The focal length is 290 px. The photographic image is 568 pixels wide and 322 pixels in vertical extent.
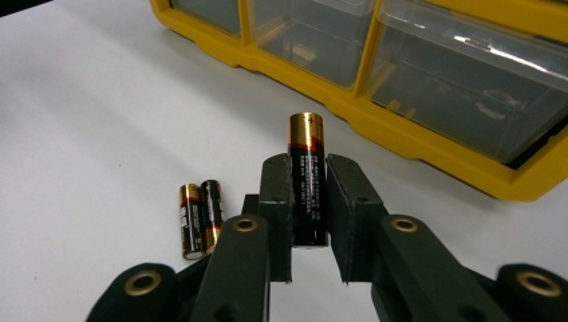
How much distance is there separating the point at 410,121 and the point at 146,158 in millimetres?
204

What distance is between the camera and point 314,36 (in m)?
0.231

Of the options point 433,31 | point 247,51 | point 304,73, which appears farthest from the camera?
point 247,51

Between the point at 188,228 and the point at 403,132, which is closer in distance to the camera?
the point at 188,228

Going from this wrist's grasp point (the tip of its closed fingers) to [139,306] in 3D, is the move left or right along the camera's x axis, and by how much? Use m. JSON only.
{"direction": "left", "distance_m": 0.034}

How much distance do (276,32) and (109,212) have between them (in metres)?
0.193

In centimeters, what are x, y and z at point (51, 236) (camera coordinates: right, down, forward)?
(-14.9, 4.9, 18.6)

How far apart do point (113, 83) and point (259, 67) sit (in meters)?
0.144

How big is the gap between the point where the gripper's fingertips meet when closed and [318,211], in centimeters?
2.5

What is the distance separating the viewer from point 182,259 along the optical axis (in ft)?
0.583

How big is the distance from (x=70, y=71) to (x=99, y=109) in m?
0.078

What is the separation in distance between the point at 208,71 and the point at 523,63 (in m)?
0.252

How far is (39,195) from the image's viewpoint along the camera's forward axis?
8.07 inches

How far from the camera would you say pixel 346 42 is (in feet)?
0.695

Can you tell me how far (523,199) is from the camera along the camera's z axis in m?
0.181

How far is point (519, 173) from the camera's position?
0.180m

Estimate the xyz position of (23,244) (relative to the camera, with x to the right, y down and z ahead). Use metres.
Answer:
(-0.164, 0.053, 0.183)

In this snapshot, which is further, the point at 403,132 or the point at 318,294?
the point at 403,132

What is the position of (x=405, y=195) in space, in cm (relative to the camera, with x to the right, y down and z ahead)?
(8.7, 2.5, 20.7)

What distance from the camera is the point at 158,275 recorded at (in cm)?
5.7

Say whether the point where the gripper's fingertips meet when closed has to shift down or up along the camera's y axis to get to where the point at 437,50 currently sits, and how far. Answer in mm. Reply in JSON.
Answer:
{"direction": "up", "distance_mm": 73}

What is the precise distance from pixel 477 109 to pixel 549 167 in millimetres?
49

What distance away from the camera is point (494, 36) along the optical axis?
5.73 inches

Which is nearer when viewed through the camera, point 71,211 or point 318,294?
point 318,294

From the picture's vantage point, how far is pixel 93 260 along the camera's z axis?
17.7 centimetres

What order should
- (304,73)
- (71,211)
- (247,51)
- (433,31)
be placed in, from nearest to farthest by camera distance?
(433,31) → (71,211) → (304,73) → (247,51)

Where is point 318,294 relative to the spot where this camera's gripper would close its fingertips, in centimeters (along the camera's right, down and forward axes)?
(1.1, 7.0, 5.4)
